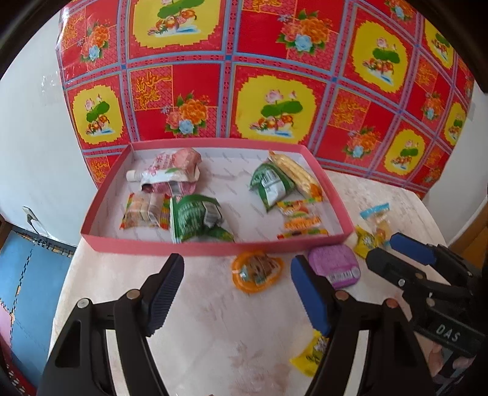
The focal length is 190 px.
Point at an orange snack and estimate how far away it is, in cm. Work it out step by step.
Pixel: (256, 271)
Opposite edges: (231, 272), (282, 273)
Span in the image = √((282 - 231)² + (273 - 272)²) = 51 px
Actual span ≈ 4.4 cm
Depth = focal length × actual span / span in the image = 190 × 4.4 / 51 = 16.4 cm
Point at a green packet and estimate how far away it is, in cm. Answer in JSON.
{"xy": [195, 218], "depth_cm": 15.3}
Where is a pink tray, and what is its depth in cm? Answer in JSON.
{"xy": [213, 247], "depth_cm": 15.3}
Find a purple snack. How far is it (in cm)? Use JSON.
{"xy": [334, 265], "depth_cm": 15.6}
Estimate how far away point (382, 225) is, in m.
0.203
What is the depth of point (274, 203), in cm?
21.1
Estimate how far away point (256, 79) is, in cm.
20.2
